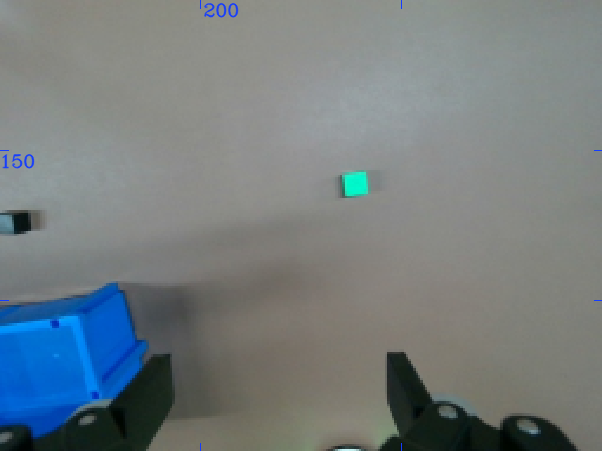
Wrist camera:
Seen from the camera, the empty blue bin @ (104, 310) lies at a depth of 57.9 cm.
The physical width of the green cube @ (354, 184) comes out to 3.9 cm.
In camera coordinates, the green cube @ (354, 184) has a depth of 56.3 cm.
